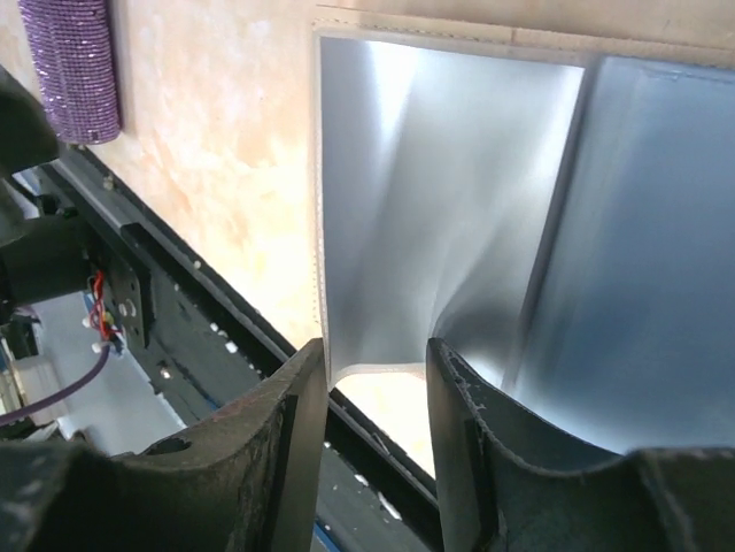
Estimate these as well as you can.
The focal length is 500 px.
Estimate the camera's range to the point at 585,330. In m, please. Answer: 0.119 m
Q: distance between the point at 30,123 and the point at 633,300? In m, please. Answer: 0.128 m
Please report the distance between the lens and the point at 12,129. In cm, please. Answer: 9.4 cm
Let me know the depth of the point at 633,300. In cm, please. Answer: 10.8 cm
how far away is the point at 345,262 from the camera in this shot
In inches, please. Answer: 6.0 in
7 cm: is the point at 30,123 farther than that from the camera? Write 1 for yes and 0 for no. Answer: 1
